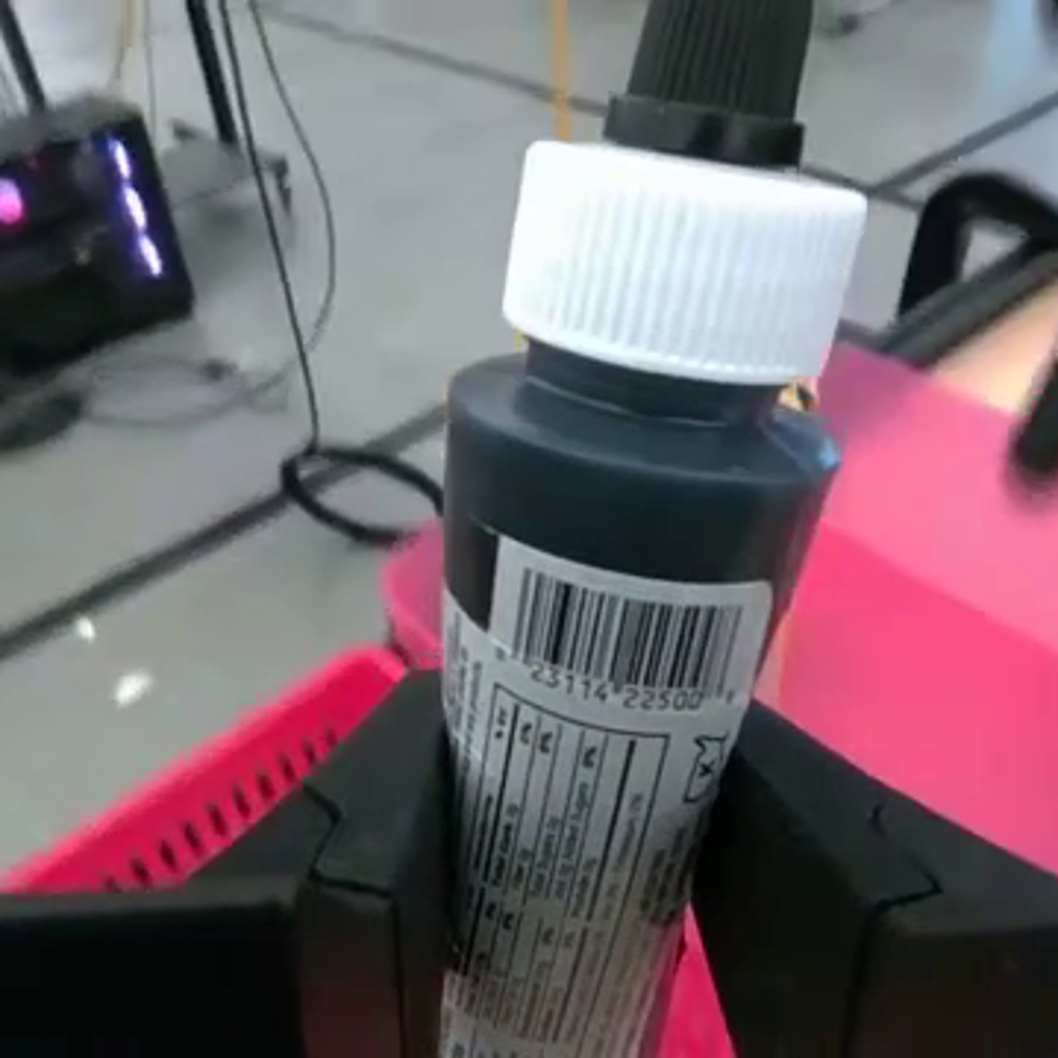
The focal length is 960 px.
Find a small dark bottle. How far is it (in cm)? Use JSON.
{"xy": [639, 474], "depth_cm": 6.9}
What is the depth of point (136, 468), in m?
1.829
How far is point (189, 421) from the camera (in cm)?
193.6
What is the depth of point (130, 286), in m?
2.181
